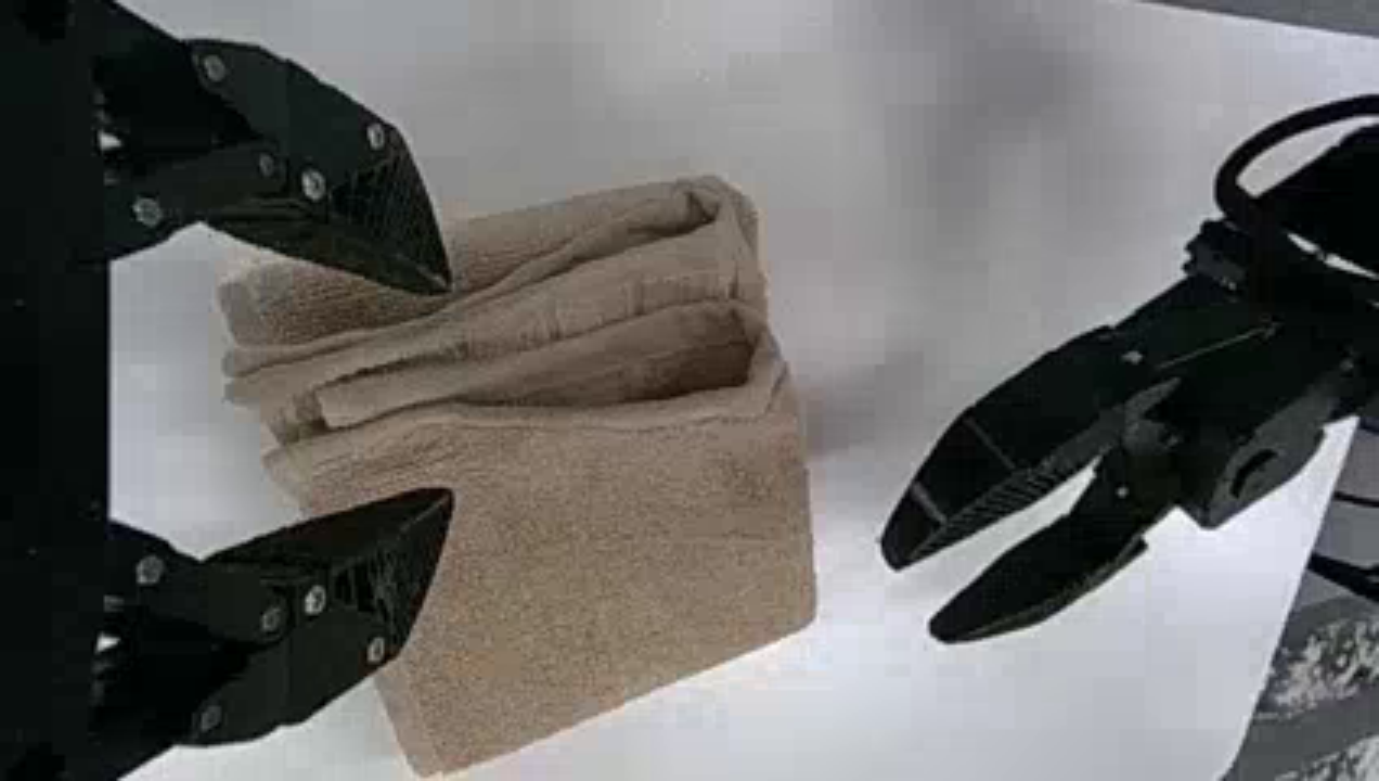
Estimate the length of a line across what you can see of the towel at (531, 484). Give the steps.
True size ≈ 19.5 cm
Edges: (473, 219), (583, 721)
Apparent size = √((583 − 473)² + (721 − 219)²) = 514 px
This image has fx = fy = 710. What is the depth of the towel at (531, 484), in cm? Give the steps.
Depth = focal length × true size ÷ apparent size = 710 × 19.5 ÷ 514 = 26.9 cm
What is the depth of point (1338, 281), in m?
0.225
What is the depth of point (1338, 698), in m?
2.715
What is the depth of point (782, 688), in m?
0.378
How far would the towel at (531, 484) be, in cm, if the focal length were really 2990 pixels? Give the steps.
Depth = focal length × true size ÷ apparent size = 2990 × 19.5 ÷ 514 = 113.4 cm
